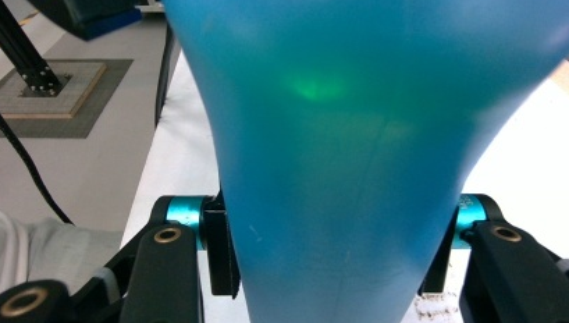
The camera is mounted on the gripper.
> What is the true 3D distance from the spot at pixel (31, 78) to the spot at pixel (88, 201)?
0.94 metres
> Find the depth of the spot at pixel (88, 201).
1.23 metres
> Does the spot at pixel (31, 78) appear deeper in the image than the spot at pixel (13, 185)? (yes/no)
yes
> How far from the camera would you say the spot at pixel (61, 273) is?
0.34 metres
> Estimate depth: the spot at pixel (34, 261).
0.34 metres
